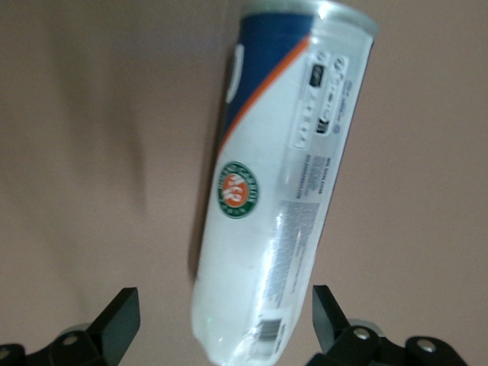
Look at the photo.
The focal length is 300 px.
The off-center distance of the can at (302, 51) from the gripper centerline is 4 centimetres right.
